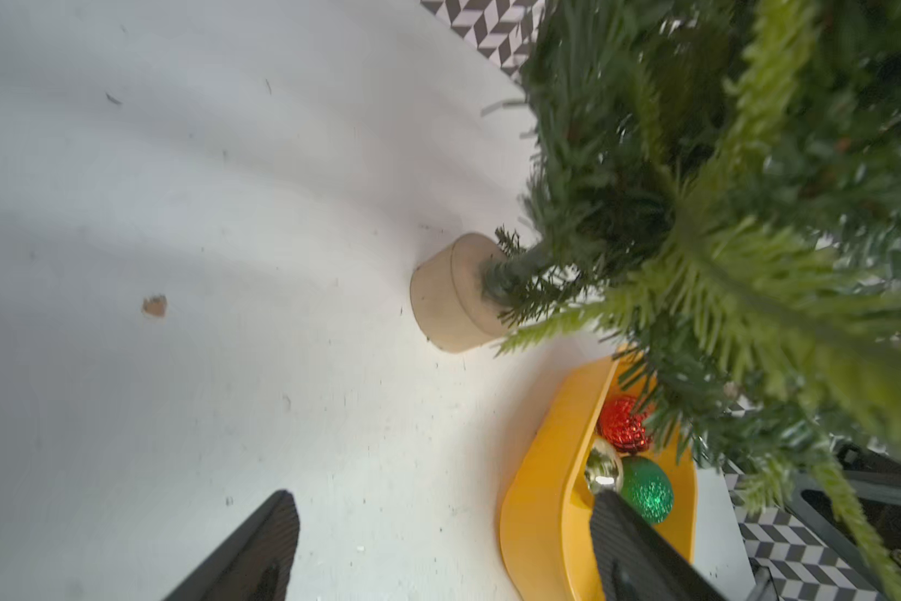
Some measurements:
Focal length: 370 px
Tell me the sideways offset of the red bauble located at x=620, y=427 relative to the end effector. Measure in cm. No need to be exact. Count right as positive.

21

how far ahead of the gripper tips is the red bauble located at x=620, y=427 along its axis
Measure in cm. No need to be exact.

21

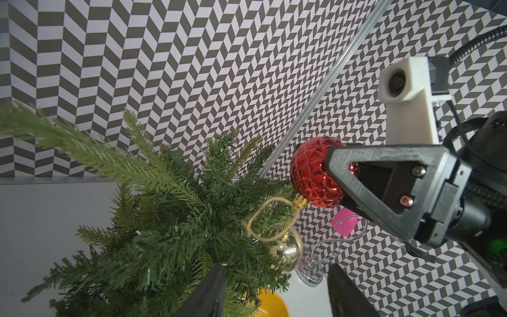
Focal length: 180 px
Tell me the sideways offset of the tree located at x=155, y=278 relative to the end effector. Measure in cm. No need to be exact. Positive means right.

-9

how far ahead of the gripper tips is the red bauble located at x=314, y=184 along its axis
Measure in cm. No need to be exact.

5

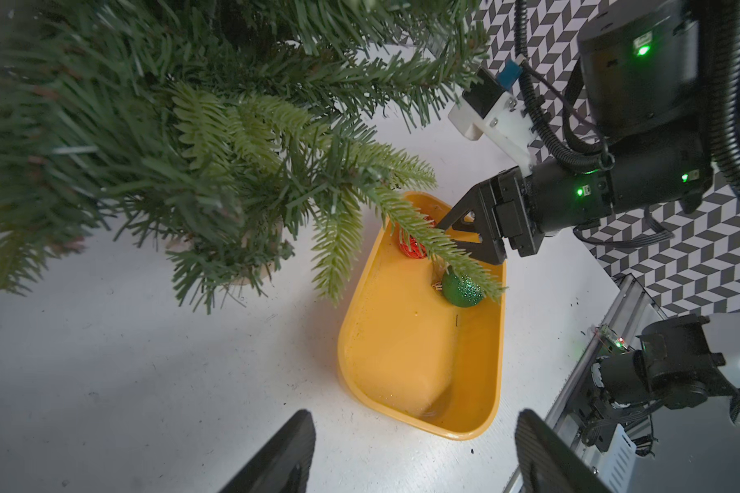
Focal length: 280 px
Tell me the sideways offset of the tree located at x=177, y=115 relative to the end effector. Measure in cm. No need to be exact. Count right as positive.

-7

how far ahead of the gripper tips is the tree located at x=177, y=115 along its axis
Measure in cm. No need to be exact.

4

